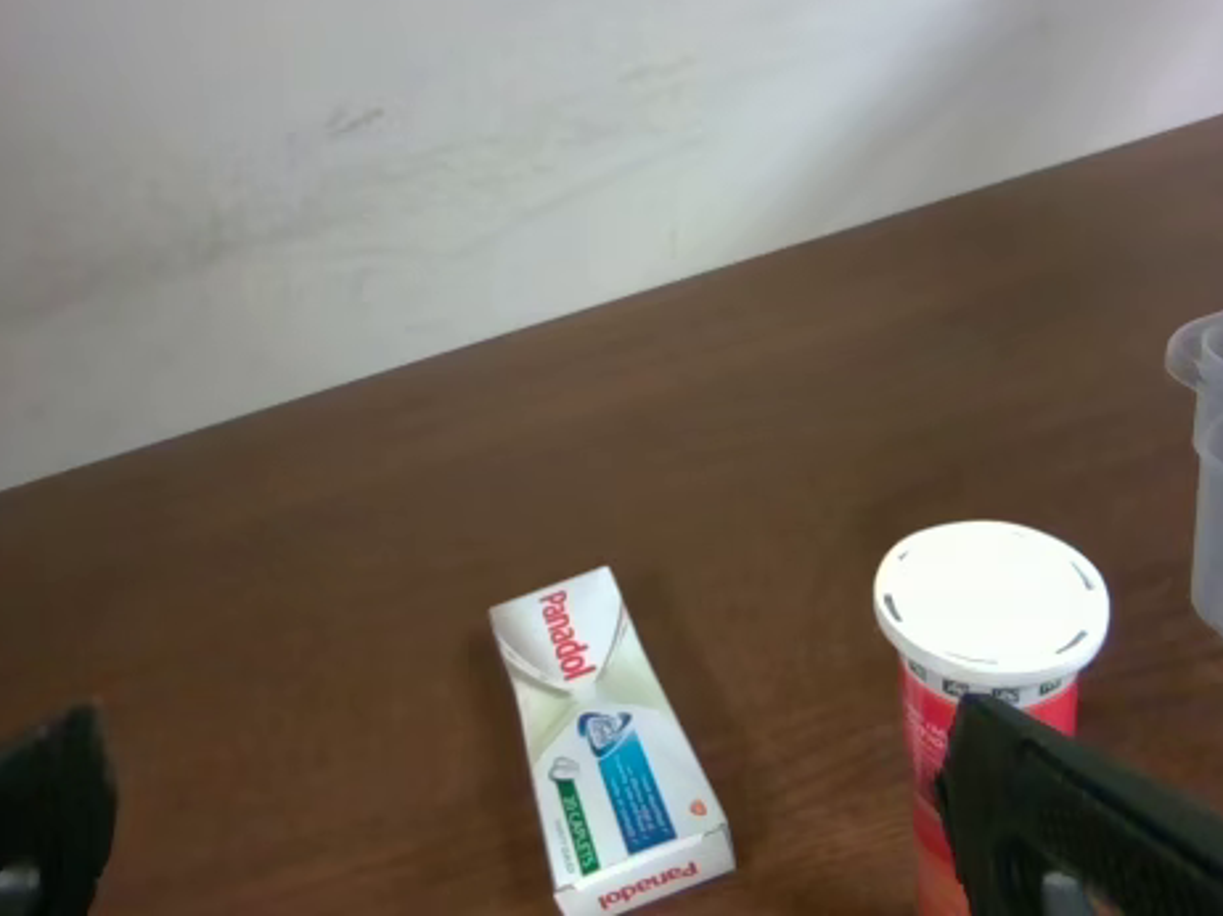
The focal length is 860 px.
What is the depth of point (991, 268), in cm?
50.9
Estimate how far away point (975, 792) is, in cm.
8.8
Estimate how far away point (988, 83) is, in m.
0.580
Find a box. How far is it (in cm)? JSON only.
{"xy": [628, 808], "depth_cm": 24.9}
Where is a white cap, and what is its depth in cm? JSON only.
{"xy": [988, 589], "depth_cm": 14.5}
